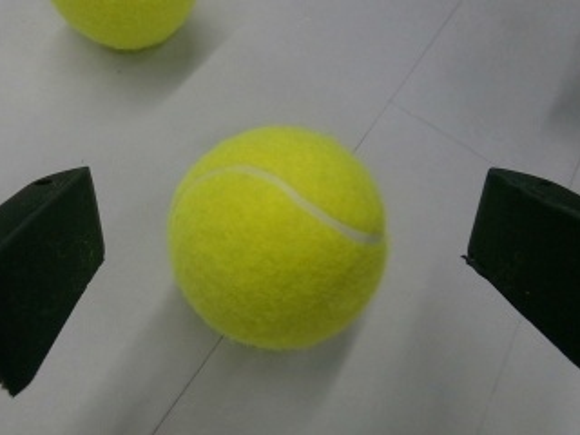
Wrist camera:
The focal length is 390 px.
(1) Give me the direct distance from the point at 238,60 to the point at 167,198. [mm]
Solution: 83
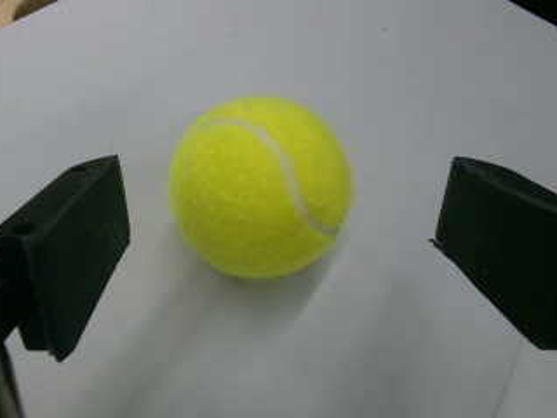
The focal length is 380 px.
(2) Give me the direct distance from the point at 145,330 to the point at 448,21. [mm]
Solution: 290
